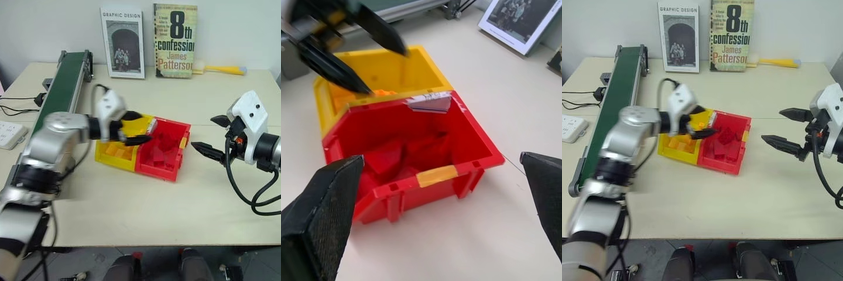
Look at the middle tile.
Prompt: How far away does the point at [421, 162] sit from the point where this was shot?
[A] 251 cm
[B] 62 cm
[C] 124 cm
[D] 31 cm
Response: [D] 31 cm

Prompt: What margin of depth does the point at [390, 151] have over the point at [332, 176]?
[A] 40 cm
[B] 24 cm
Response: [B] 24 cm

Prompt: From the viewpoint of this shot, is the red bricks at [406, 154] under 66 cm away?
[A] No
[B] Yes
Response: [B] Yes

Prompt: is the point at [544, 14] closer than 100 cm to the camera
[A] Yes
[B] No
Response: [A] Yes

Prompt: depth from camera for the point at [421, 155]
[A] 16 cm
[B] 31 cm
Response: [B] 31 cm

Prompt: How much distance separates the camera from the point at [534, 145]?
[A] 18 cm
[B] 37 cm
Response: [B] 37 cm

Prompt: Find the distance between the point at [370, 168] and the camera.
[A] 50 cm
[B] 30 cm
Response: [B] 30 cm

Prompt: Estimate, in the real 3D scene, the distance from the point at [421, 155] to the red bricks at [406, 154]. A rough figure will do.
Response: 2 cm

